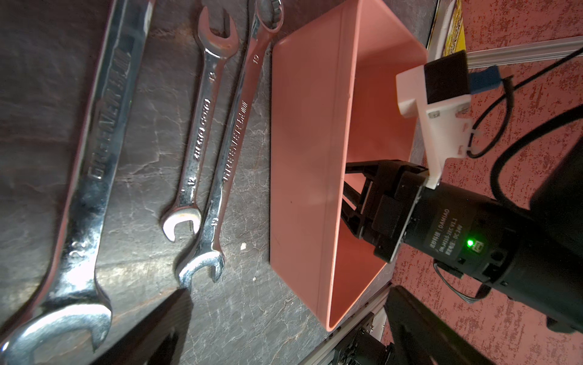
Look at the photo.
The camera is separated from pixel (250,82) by 16 cm.
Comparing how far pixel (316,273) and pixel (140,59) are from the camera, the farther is pixel (316,273).
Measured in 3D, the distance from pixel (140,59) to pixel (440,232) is 23 cm.
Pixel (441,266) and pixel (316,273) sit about 11 cm from each other.
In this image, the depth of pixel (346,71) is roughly 12 cm.
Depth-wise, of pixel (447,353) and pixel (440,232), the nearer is pixel (447,353).
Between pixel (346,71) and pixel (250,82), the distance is 8 cm.
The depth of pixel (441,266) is 17 cm.
